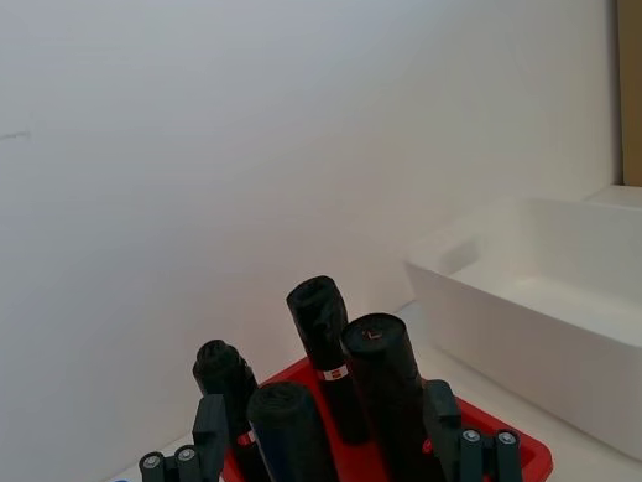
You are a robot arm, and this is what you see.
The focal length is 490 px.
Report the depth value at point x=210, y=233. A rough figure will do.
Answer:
20 inches, roughly.
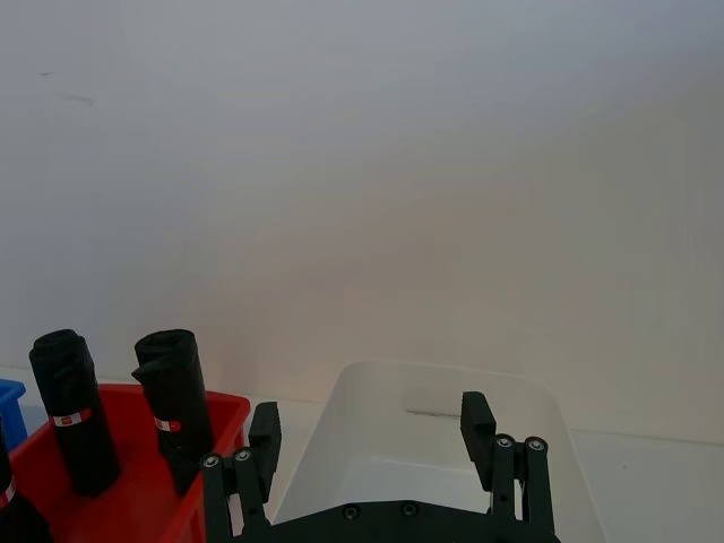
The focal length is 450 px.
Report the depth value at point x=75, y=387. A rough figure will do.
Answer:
15 inches, roughly.
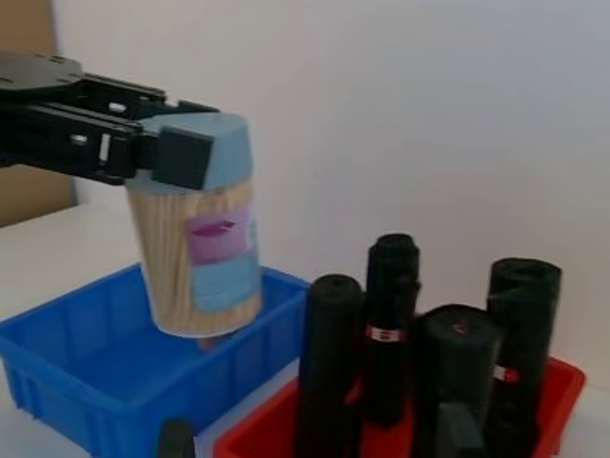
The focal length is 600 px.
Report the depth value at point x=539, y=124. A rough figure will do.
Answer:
20 inches, roughly.
